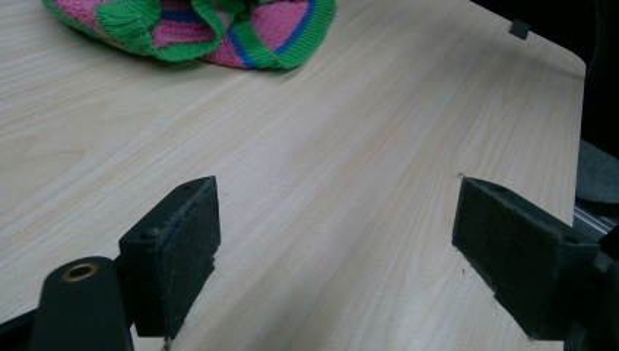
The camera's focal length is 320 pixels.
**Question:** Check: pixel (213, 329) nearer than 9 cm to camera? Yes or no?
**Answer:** no

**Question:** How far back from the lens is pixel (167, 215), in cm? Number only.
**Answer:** 6.8

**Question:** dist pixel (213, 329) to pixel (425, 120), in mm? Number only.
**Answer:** 190

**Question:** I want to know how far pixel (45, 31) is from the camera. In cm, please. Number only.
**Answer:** 19.6

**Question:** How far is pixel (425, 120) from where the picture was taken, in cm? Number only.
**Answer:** 22.9

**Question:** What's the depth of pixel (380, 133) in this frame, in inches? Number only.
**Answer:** 8.2

